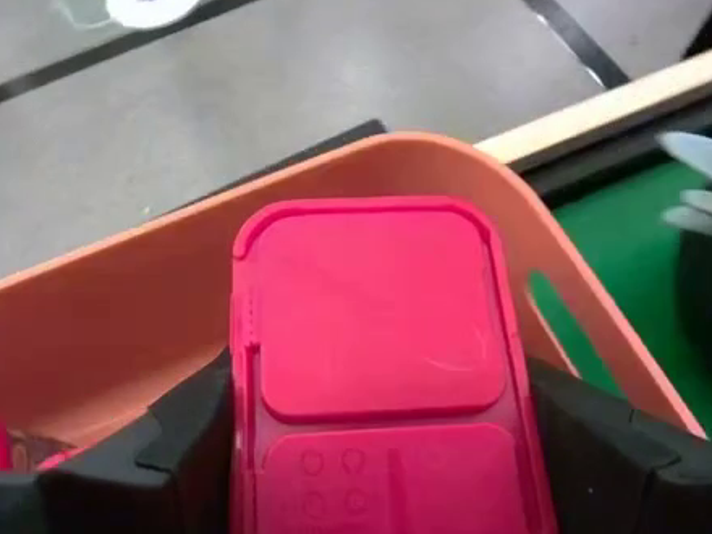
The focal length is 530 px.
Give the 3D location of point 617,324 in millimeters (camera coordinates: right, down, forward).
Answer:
(68, 15, 140)

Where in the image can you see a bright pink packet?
[366, 308]

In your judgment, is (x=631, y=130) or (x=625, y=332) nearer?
(x=625, y=332)

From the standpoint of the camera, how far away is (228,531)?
0.080 metres

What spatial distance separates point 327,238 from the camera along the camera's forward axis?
3.68 inches

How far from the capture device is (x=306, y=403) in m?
0.080

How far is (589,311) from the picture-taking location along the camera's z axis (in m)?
0.147

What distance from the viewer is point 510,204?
0.159 meters

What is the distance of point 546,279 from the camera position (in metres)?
0.164

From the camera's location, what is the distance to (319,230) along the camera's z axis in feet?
0.309

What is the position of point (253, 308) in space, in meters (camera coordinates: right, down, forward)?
(-0.017, 0.007, 0.087)

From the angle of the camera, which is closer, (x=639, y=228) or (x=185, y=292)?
(x=185, y=292)

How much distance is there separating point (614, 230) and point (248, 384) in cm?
20.3

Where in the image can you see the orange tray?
(93, 324)

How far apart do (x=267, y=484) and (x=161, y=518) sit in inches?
0.90

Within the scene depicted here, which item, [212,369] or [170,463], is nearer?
[170,463]

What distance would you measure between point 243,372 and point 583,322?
0.105 m

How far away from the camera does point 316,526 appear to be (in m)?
0.074
